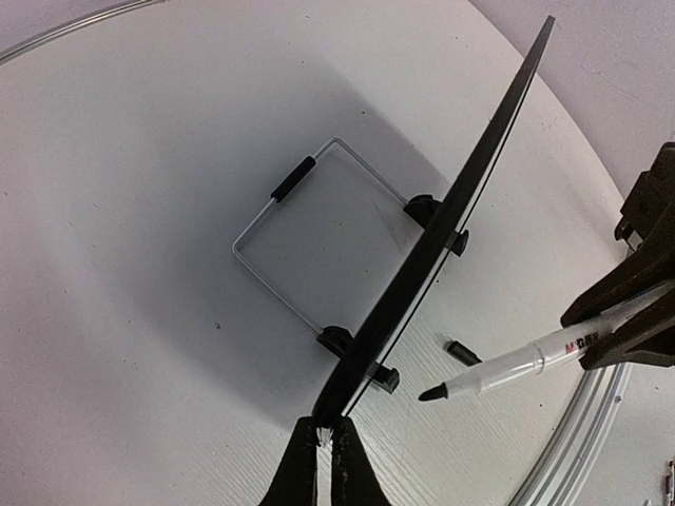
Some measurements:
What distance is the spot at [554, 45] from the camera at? 57.1 cm
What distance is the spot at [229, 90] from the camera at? 33.0 cm
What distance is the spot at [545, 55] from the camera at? 59.6 cm
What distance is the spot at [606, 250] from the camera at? 49.2 cm
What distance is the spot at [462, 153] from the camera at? 41.7 cm
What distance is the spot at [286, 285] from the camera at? 28.5 cm
